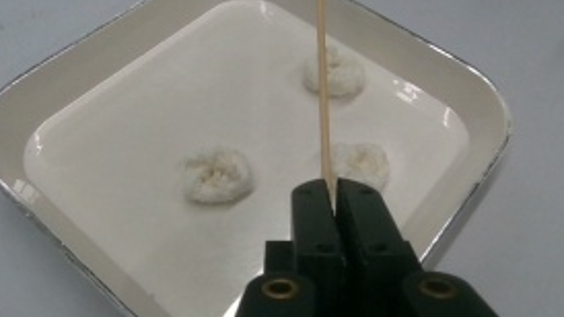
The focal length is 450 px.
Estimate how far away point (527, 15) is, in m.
0.224
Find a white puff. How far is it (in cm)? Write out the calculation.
Location: (219, 182)
Edges: (184, 175), (250, 175)
Size in the image = 250 - 184 = 66 px
Real size: about 2.3 cm
Depth = focal length * real size / size in the image = 450 * 2.3 / 66 = 15.7 cm
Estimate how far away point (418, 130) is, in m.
0.179
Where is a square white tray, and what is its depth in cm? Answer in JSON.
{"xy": [175, 83], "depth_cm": 18.6}
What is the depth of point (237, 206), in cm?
15.8
